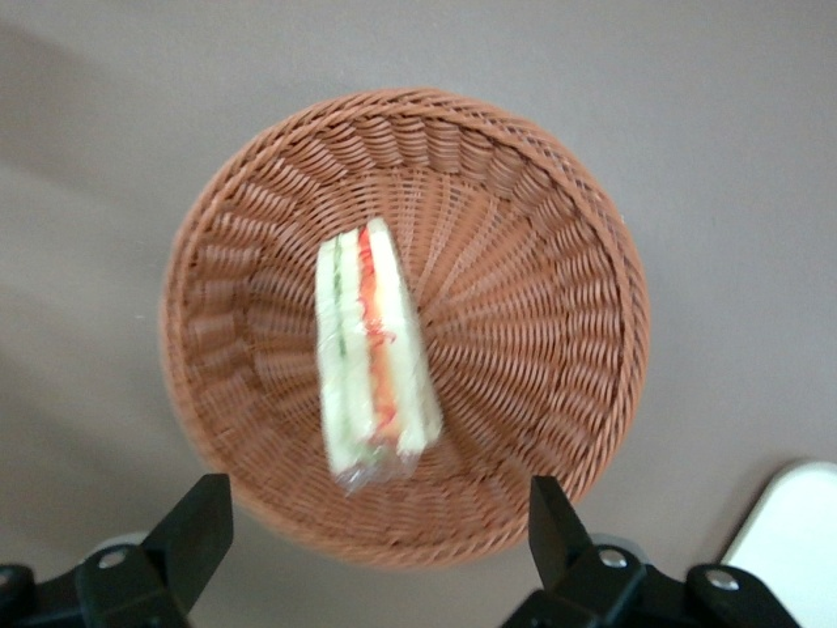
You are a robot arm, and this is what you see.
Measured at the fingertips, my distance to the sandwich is 0.10 metres.
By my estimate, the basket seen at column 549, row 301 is 0.34 metres from the camera.
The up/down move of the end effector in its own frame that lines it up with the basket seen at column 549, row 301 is 0.04 metres up.
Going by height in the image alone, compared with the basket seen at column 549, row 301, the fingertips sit lower.
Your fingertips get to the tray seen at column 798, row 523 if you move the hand 0.29 metres right, 0.13 metres down and 0.19 metres forward.
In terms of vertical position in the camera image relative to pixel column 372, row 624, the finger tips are further up.
